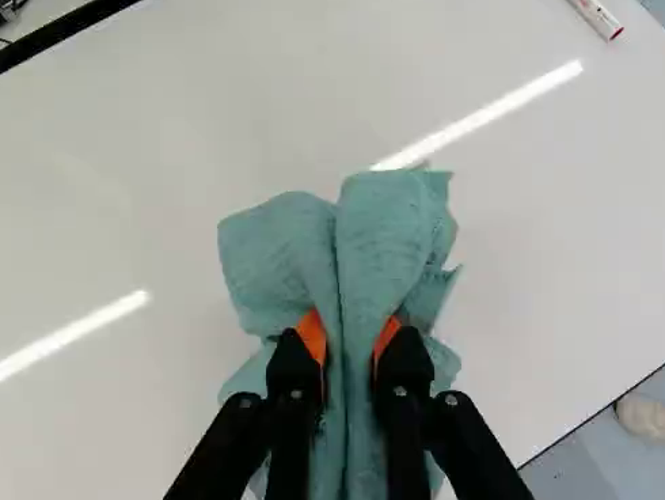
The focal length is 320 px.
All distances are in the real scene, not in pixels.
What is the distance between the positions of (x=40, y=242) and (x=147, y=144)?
13.5cm

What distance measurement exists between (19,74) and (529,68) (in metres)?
0.553

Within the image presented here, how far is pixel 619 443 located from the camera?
0.856 meters

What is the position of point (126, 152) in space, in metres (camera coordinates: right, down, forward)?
(-0.205, -0.097, 0.338)

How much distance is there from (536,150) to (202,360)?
0.365 metres

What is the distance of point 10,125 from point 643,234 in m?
0.641

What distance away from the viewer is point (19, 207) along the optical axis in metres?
0.327

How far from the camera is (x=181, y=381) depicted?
274 millimetres

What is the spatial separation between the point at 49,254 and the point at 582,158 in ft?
1.686

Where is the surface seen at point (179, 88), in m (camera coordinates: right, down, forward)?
(-0.159, -0.168, 0.353)

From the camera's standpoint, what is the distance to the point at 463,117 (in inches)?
12.70

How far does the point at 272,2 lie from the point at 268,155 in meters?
0.190

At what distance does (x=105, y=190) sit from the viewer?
12.87 inches

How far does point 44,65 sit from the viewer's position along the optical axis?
37.4 centimetres

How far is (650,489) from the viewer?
818 millimetres

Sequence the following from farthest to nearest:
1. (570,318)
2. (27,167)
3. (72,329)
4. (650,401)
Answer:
(650,401)
(27,167)
(72,329)
(570,318)

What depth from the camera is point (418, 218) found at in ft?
0.457

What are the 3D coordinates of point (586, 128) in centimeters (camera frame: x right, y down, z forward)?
(25.2, -12.1, 31.0)

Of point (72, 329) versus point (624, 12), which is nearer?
point (72, 329)

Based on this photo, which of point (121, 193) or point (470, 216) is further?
point (121, 193)

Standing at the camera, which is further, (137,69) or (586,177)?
(137,69)

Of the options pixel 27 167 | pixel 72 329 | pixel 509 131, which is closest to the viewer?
pixel 72 329

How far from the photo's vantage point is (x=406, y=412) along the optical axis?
0.356 feet
